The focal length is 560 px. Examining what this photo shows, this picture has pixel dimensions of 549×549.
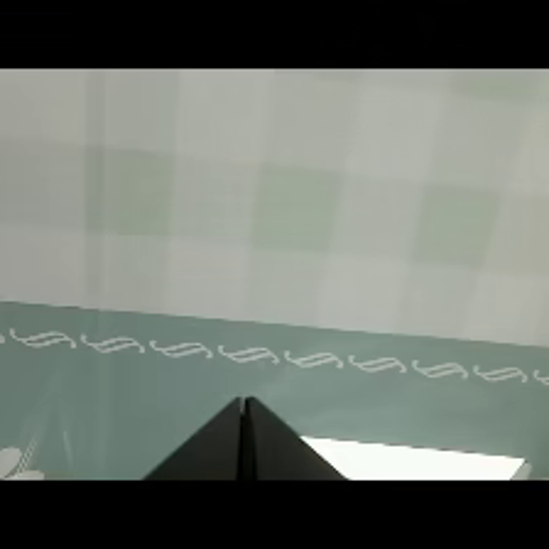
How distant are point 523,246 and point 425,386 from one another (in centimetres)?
9.4

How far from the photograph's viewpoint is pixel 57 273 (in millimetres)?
286

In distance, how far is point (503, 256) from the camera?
0.982 ft

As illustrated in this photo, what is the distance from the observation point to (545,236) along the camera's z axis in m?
0.297

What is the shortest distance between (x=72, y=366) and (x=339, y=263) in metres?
0.154

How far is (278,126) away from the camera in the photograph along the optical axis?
0.265m

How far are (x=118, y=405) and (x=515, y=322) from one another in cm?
22.8

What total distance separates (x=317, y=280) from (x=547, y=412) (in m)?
0.169

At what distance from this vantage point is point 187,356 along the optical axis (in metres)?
0.309

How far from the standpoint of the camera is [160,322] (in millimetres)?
301

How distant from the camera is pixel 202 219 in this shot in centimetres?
28.0

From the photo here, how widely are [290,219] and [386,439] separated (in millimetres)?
151

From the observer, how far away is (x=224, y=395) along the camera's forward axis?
1.052ft

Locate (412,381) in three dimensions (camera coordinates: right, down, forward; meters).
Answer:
(0.101, 0.044, 0.326)

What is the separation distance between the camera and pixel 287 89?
0.848 ft

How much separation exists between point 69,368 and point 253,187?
5.51 inches

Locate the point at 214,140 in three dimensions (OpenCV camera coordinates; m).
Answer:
(-0.011, -0.078, 0.265)

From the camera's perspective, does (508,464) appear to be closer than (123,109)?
No

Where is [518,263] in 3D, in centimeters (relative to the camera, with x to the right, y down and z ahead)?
(15.0, -2.2, 30.2)
